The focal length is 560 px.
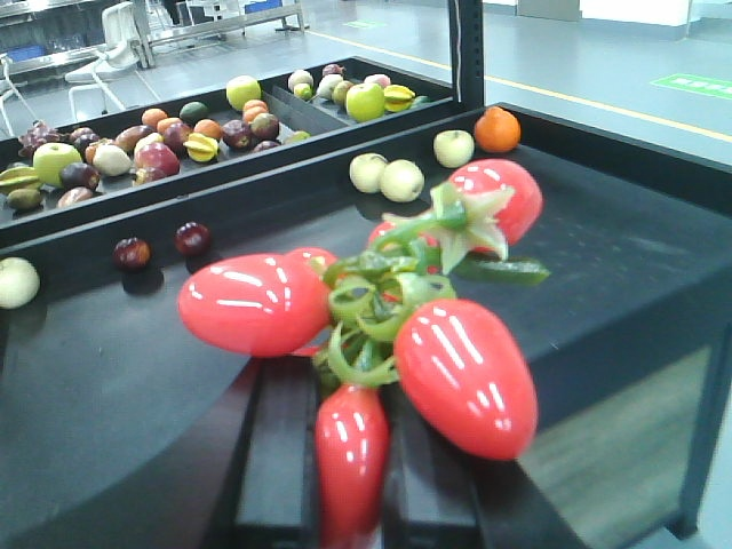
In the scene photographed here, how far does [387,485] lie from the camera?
89 mm

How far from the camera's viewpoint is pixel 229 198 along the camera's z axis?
1129 millimetres

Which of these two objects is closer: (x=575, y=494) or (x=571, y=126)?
(x=575, y=494)

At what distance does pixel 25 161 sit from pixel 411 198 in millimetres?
1191

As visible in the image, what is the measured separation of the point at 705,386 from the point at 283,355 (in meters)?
1.014

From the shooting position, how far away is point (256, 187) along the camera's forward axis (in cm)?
114.5

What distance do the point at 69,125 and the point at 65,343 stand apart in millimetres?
1069

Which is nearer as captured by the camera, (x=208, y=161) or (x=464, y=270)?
(x=464, y=270)

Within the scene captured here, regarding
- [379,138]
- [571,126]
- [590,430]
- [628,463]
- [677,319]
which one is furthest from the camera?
[379,138]

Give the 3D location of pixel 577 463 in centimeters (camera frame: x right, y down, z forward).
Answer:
(33.4, 32.1, 84.8)

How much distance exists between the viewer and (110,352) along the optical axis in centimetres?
81.0

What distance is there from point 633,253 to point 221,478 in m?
0.869

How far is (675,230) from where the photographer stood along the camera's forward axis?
86.8 centimetres

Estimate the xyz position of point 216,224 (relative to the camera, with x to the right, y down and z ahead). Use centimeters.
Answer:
(-27.4, -4.9, 113.5)

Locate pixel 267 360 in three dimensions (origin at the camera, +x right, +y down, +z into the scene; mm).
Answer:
(-18, 23, 116)

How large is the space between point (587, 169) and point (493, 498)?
3.699 ft

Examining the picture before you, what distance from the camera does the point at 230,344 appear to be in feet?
0.385

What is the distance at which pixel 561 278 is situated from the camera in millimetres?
806

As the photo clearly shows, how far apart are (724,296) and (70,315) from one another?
3.074 ft

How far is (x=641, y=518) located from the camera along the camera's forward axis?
1.013 meters

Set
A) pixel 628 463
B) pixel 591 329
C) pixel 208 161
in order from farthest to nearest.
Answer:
1. pixel 208 161
2. pixel 628 463
3. pixel 591 329

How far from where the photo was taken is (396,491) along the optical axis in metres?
0.082

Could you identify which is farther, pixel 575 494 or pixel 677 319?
pixel 575 494
